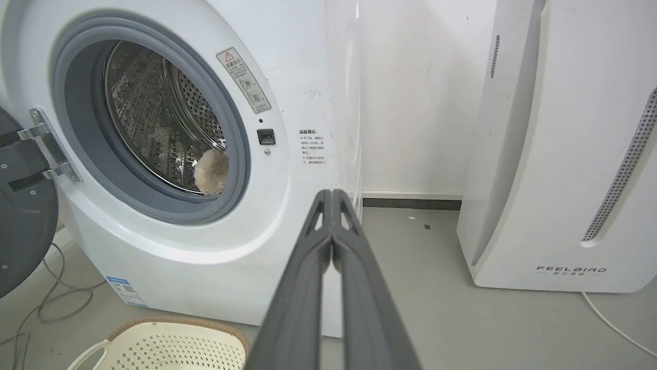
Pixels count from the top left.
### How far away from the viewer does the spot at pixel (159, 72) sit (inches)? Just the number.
22.8

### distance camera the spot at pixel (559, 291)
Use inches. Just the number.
23.6

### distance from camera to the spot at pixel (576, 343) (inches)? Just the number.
20.0

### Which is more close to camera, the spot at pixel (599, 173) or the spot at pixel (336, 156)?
spot at pixel (336, 156)

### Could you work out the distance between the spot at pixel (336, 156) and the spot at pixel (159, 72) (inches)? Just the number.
20.7

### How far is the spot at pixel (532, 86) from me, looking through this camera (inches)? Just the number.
16.2

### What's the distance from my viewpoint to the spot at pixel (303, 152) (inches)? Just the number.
12.9

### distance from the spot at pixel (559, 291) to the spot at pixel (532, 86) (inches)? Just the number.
20.6

